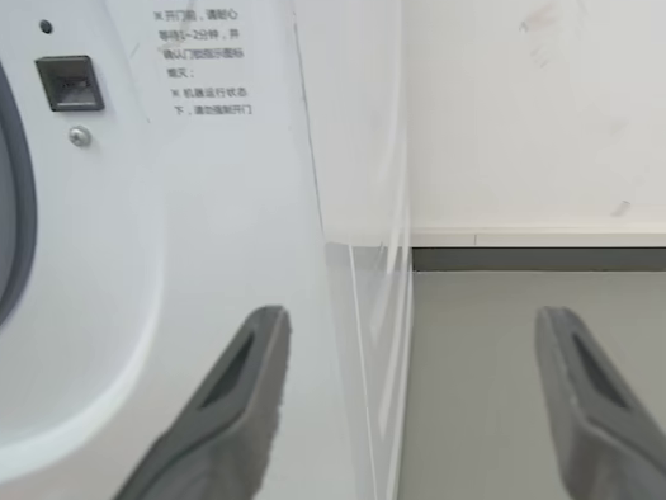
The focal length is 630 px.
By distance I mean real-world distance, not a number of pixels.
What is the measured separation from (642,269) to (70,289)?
827mm

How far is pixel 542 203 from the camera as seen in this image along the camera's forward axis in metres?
0.889

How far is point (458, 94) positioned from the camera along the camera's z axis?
0.835 m

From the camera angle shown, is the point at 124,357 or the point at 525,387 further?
the point at 525,387

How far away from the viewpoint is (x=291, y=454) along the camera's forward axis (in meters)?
0.351

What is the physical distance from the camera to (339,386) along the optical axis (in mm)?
318

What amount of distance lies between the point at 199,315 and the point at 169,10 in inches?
5.33

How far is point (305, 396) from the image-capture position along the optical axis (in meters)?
0.323

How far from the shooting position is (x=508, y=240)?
921mm

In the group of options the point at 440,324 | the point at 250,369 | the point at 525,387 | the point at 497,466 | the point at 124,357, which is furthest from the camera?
the point at 440,324

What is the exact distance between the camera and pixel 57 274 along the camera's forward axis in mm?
332

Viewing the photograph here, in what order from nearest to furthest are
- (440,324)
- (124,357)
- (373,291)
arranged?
1. (124,357)
2. (373,291)
3. (440,324)

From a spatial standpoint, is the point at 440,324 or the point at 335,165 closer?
the point at 335,165

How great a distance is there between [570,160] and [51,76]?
2.375ft

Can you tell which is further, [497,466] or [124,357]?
[497,466]

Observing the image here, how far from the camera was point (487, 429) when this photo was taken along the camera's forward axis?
2.313ft

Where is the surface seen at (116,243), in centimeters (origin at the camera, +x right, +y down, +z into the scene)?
(-10.3, -0.3, 31.3)

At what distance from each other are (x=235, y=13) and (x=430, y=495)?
55.2cm

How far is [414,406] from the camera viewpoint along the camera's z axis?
0.750m

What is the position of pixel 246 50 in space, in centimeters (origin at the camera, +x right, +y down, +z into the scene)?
(-3.0, -7.1, 23.2)

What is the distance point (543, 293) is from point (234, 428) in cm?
87.9

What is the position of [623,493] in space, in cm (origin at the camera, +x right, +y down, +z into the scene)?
(3.6, 3.1, 7.4)

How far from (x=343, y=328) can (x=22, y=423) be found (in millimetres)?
226
